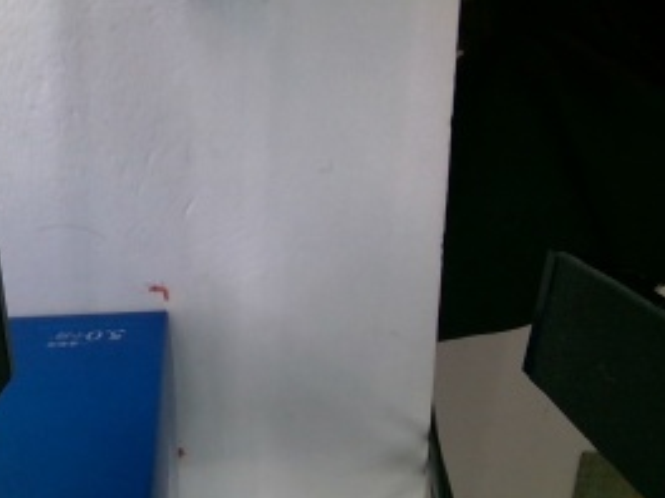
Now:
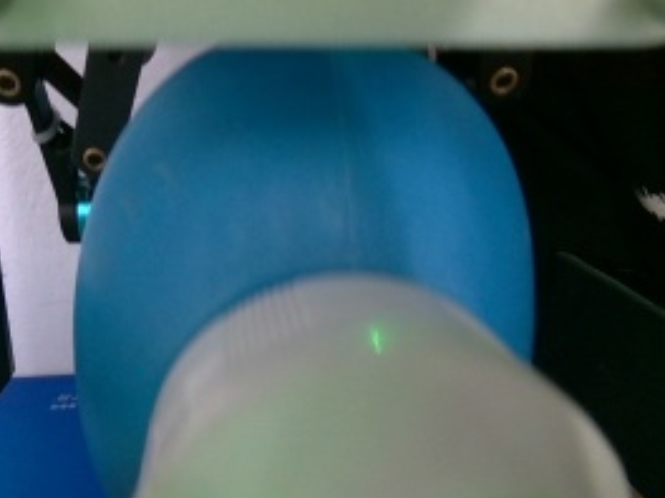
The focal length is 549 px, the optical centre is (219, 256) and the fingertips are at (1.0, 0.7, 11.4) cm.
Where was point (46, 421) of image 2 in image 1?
[44, 359]
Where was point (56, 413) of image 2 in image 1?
[54, 351]
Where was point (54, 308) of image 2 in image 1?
[53, 233]
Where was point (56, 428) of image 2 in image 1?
[56, 369]
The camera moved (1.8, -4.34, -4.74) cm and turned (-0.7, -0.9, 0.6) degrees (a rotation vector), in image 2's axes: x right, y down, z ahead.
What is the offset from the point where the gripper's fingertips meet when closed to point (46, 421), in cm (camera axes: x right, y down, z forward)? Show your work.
Match in image 1: (44, 359)
Lens distortion: small
Corrected for the turn = (44, 359) rotated by (0.7, 0.9, -0.6) degrees = (55, 353)
Disparity in y = 353 - 421 = -68 px
Pixels from centre = 353 - 256 = 97 px
Depth = (focal length · move down - pixels from centre · move ahead) / disparity = (549 · (-4.34) - 97 · (-4.74)) / (-68) = (-2382.66 - (-459.78)) / (-68) = -1922.88 / (-68) = 28.3 cm
Right of the camera = (x - centre x) · depth / focal length = (46 - 219) · 28.3 / 549 = -8.9 cm
Down from the camera = (y - centre y) · depth / focal length = (421 - 256) · 28.3 / 549 = 8.5 cm
From the fingertips = (right, down, depth) - fingertips = (-8.9, 8.5, 28.3) - (1.0, 0.7, 11.4) = (-9.9, 7.8, 16.9) cm
If I closed now, would that point be between the fingertips? no
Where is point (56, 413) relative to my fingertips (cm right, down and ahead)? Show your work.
Match in image 1: (54, 351)
Lens distortion: small
Corrected for the turn = (54, 351) rotated by (0.7, 0.9, -0.6) degrees = (65, 345)
Disparity in y = 345 - 413 = -68 px
Pixels from centre = 345 - 256 = 89 px
Depth = (focal length · move down - pixels from centre · move ahead) / disparity = (549 · (-4.34) - 89 · (-4.74)) / (-68) = (-2382.66 - (-421.86)) / (-68) = -1960.8 / (-68) = 28.8 cm
Right of the camera = (x - centre x) · depth / focal length = (56 - 219) · 28.8 / 549 = -8.6 cm
Down from the camera = (y - centre y) · depth / focal length = (413 - 256) · 28.8 / 549 = 8.2 cm
From the fingertips = (right, down, depth) - fingertips = (-8.6, 8.2, 28.8) - (1.0, 0.7, 11.4) = (-9.6, 7.5, 17.4) cm
If I closed now, would that point be between the fingertips? no
